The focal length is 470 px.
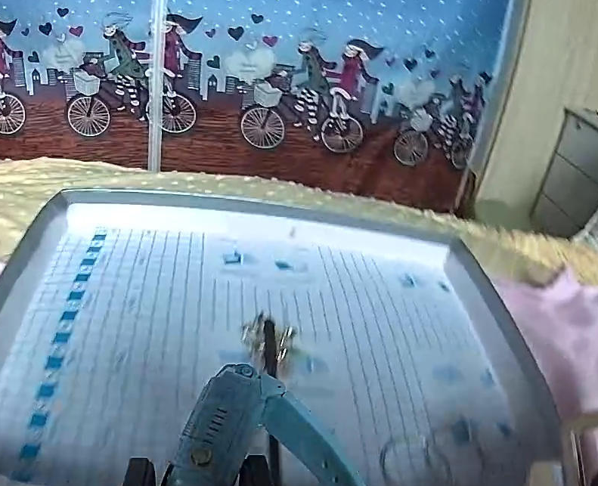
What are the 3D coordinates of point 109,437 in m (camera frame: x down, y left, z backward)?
(0.097, 0.095, -0.205)

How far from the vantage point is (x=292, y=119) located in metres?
0.970

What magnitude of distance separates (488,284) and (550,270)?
244mm

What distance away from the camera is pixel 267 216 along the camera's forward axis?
1.248 feet

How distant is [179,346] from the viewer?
0.870ft

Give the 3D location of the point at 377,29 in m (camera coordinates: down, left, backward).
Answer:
(-0.446, -0.181, -0.889)

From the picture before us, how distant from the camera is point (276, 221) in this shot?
38.2 cm

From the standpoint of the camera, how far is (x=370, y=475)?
0.225 metres

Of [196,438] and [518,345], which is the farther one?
[518,345]

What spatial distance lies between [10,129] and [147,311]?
32.85 inches

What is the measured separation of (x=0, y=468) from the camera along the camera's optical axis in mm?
171

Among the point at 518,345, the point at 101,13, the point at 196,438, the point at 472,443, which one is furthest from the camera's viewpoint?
the point at 101,13

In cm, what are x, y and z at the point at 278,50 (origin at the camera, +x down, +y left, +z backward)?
(-39.0, 2.2, -88.1)

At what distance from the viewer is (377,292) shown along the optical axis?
35.9cm

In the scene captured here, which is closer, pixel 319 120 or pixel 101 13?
pixel 101 13

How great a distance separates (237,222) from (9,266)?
0.595 ft

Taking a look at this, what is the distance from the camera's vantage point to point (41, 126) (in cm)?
87.5

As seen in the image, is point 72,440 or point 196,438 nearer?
point 196,438

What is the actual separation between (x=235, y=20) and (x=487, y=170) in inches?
29.57

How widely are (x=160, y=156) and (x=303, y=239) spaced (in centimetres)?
68.3

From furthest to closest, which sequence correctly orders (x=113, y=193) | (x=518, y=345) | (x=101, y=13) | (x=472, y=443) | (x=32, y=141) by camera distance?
(x=32, y=141) > (x=101, y=13) > (x=113, y=193) > (x=518, y=345) > (x=472, y=443)

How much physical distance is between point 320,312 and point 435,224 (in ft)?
0.845

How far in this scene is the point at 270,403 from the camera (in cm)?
12.3
